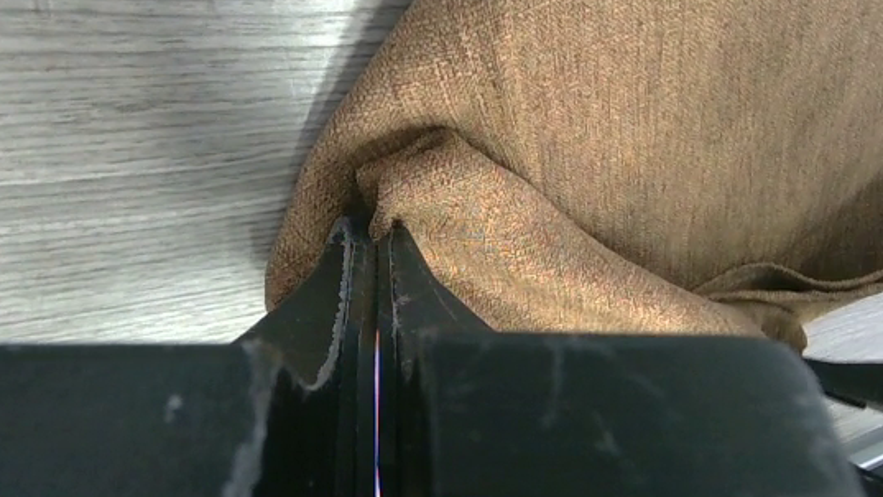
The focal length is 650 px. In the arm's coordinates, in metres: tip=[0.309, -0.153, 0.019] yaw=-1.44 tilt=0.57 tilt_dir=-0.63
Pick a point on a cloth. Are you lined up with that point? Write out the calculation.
Cloth: pixel (633, 119)
Spot straight below the gripper: (359, 218)
Offset right in the image: about 0.081 m
Offset up in the image: about 0.013 m
Image right, in the arm's axes = (cos(yaw), sin(yaw)) = (cos(-1.44), sin(-1.44)) = (0.130, -0.991)
Image up, in the arm's axes = (-sin(yaw), cos(yaw)) = (0.991, 0.130)
Move = offset right * image right + offset up * image up = 0.081 * (0.130, -0.991) + 0.013 * (0.991, 0.130) = (0.023, -0.079) m
Goal = tip + move = (0.309, -0.153) + (0.023, -0.079) = (0.332, -0.232) m
Length of the move = sqrt(0.023^2 + (-0.079)^2) = 0.082 m
Lined up (within 0.02 m)? 0.082 >= 0.02, so no
